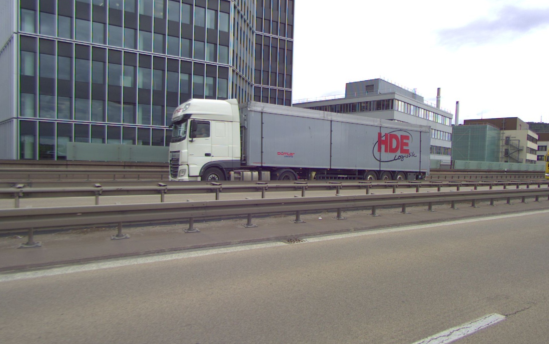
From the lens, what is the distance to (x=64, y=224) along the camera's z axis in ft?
20.1

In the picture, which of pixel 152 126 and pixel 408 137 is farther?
pixel 152 126

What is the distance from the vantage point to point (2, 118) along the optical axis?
128 feet

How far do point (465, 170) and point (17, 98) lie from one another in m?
49.8

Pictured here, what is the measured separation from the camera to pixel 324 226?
7443 millimetres

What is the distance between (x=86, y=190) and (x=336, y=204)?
233 inches

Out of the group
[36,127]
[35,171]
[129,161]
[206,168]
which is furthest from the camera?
[36,127]

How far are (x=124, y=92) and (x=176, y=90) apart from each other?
232 inches

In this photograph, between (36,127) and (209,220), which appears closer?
(209,220)

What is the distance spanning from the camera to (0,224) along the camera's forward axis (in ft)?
16.2

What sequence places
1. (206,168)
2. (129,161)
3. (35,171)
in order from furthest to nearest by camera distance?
(129,161), (35,171), (206,168)

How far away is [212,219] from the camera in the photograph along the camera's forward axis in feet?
24.3

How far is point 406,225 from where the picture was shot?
8121 mm

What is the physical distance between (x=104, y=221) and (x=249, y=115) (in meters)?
9.36

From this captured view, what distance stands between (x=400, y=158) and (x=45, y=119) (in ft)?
118

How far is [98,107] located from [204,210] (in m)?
37.2

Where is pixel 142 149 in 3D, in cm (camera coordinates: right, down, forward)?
(-830, -135, 2066)

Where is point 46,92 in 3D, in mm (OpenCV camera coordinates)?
(-24659, -8231, 35236)

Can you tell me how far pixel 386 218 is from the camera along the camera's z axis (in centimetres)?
869

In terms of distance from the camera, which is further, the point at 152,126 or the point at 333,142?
the point at 152,126

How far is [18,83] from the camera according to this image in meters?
34.0

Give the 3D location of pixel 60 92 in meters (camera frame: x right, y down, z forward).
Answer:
(-23.34, -8.28, 35.62)

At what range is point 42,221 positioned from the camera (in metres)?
5.12
